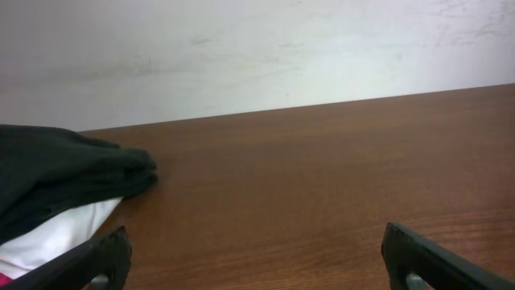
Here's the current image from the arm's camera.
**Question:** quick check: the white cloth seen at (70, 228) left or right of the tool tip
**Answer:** Left.

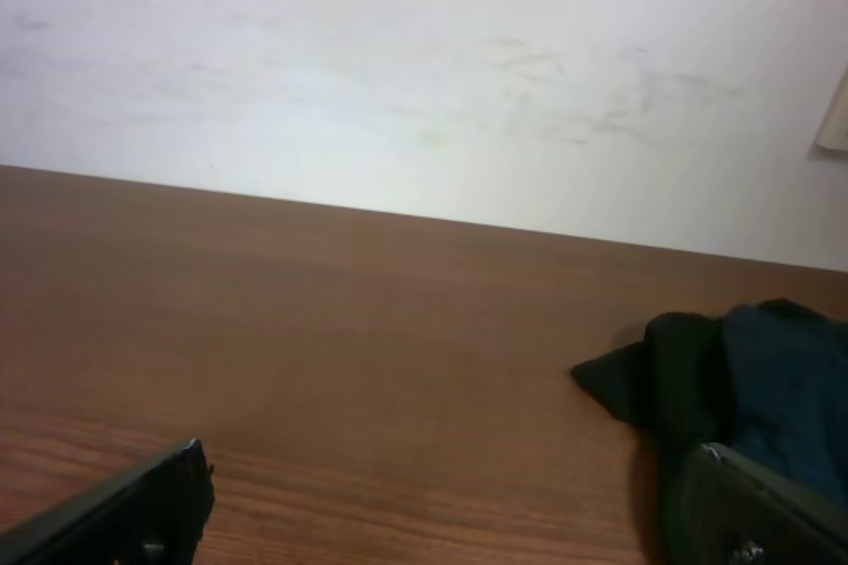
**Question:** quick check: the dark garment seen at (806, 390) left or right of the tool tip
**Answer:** Right.

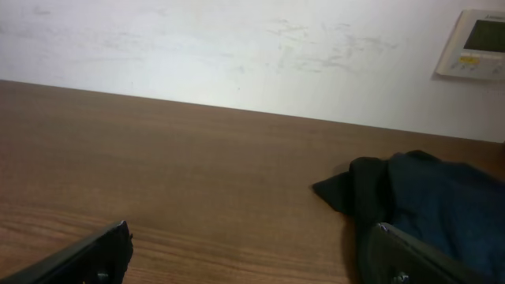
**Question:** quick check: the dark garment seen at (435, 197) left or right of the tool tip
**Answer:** Right.

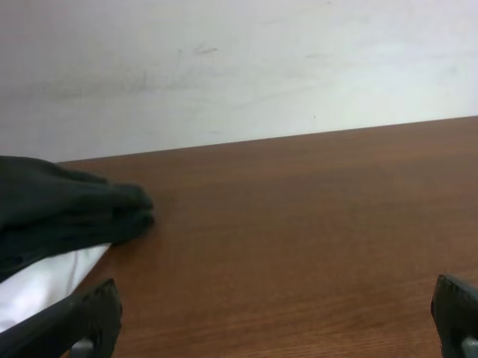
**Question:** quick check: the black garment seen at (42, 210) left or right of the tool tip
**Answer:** Left.

